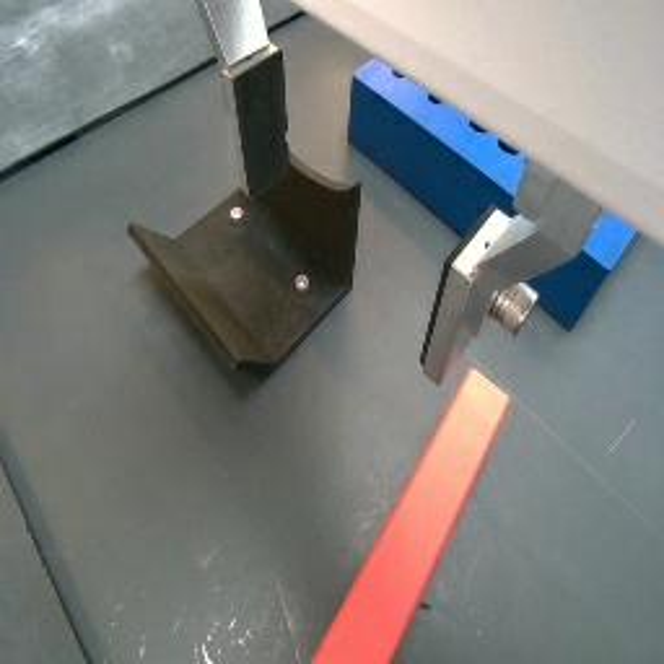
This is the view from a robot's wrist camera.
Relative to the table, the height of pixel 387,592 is 4.0 cm.
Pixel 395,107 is 4.9 cm above the table.
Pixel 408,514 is 4.0 cm above the table.
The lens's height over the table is 23.3 cm.
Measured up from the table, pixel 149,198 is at 0.0 cm.
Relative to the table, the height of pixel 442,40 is 19.9 cm.
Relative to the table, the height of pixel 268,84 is 14.7 cm.
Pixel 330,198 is 5.8 cm above the table.
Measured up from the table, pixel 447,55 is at 19.8 cm.
